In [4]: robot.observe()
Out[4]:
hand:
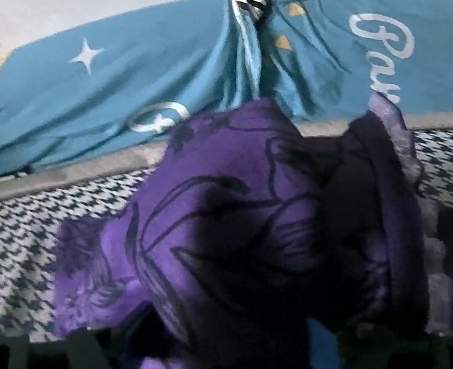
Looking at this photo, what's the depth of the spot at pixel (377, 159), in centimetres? 16.6 centimetres
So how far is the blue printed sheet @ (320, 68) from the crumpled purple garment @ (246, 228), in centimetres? 33.6 centimetres
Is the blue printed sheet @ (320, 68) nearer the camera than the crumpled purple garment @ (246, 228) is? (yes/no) no
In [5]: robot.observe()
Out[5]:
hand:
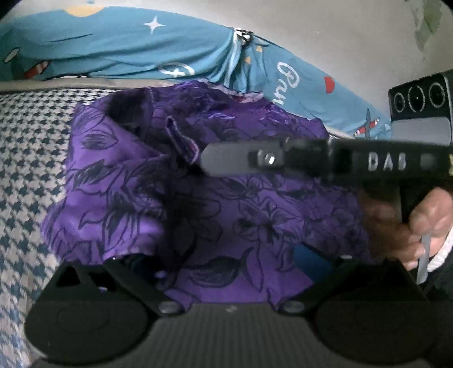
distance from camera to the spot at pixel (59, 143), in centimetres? 20.0 centimetres
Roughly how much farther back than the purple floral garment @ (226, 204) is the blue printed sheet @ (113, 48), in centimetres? 6.4 centimetres
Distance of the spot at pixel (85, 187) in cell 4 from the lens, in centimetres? 42.3 centimetres
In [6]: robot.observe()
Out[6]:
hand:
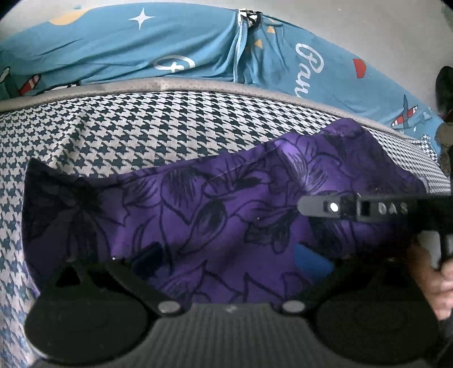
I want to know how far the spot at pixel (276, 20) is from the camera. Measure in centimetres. 33.1 centimetres
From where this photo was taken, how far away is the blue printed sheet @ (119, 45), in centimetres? 27.1 centimetres
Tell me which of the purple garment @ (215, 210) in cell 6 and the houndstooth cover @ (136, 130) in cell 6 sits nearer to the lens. the purple garment
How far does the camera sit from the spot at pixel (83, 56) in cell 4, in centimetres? 42.4 centimetres
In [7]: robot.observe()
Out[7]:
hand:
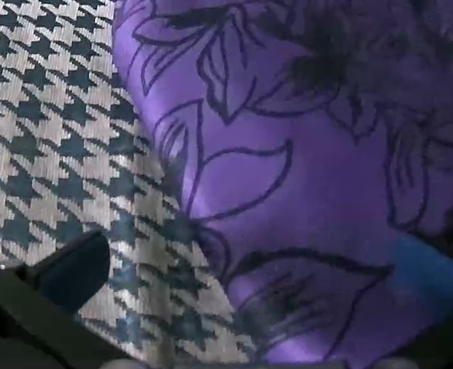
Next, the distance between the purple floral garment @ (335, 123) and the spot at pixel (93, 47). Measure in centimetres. 13.4 centimetres
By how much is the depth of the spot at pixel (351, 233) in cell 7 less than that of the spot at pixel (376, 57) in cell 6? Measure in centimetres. 29.3 centimetres
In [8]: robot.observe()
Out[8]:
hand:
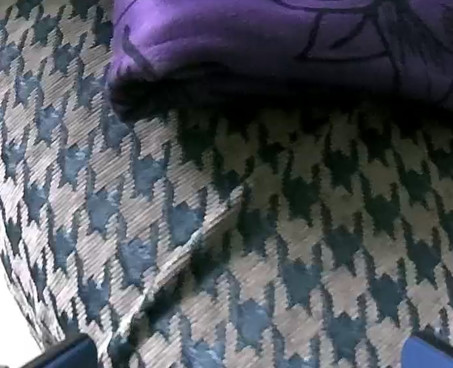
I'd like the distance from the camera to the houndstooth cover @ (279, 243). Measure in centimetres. 17.9 centimetres
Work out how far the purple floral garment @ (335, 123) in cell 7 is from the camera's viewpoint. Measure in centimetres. 17.5 centimetres
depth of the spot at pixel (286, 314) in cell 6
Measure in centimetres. 5.7 centimetres
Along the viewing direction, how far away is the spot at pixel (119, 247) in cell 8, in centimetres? 17.7 centimetres
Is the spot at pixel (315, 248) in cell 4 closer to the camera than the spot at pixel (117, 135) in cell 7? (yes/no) yes
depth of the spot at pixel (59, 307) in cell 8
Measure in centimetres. 17.4 centimetres
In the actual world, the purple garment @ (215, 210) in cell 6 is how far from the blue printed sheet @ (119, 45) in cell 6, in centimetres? 35.3 centimetres
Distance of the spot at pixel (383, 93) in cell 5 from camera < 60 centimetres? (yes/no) no
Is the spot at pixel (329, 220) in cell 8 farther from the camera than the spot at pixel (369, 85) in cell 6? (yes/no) no
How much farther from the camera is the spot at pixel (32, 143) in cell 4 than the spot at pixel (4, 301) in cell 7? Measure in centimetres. 37.1 centimetres
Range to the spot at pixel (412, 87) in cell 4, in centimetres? 42.0 centimetres
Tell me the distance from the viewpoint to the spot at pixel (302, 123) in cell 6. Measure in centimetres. 34.1 centimetres
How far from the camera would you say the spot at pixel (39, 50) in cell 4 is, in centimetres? 43.1 centimetres
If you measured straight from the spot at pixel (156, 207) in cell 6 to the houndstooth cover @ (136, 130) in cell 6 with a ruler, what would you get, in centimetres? 13.0 centimetres
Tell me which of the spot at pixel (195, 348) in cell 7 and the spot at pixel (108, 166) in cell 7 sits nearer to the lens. the spot at pixel (195, 348) in cell 7
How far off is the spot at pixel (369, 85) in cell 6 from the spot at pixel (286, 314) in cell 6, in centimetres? 62.2 centimetres
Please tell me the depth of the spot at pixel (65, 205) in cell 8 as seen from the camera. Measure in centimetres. 18.5 centimetres
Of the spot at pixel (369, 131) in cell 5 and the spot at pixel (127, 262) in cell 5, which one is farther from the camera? the spot at pixel (369, 131) in cell 5
